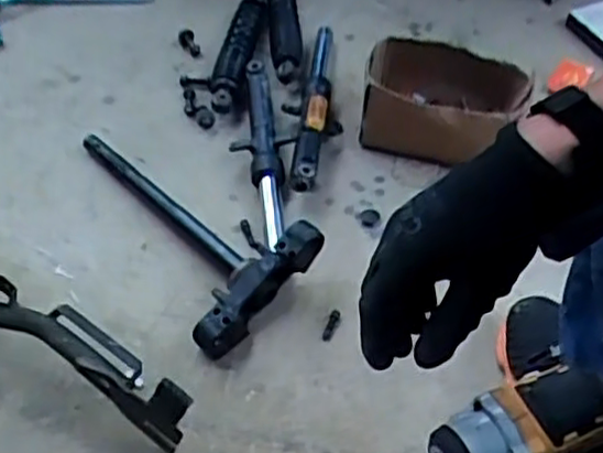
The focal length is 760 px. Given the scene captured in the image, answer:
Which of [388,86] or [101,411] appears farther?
[388,86]

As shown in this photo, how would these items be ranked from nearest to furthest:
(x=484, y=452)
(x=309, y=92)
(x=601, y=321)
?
(x=484, y=452) < (x=601, y=321) < (x=309, y=92)

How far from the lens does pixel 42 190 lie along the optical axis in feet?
3.33

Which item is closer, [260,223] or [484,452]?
[484,452]

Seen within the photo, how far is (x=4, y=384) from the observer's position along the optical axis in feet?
2.67

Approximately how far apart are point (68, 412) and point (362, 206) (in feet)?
1.45

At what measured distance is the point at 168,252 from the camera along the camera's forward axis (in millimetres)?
930

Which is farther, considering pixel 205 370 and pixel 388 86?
pixel 388 86

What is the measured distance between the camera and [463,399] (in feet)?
2.67

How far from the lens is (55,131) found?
43.14 inches

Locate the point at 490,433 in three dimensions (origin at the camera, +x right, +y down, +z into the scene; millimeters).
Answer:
(124, 136, 496)

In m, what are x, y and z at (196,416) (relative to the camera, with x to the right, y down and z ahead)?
(-0.108, 0.195, 0.782)

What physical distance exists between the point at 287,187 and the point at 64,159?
1.040ft

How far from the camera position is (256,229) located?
3.191 ft

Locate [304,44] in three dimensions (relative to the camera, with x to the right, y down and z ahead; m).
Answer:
(0.004, -0.288, 1.210)

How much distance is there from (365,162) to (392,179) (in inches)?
1.78

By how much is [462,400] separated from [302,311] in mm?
206

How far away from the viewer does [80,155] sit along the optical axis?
105.6 cm

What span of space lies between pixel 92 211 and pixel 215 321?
274mm

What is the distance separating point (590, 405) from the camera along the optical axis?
51.2 centimetres

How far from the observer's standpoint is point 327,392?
80.4 cm

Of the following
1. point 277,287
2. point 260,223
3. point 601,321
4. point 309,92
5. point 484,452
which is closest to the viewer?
point 484,452

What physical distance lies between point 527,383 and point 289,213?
0.50 meters
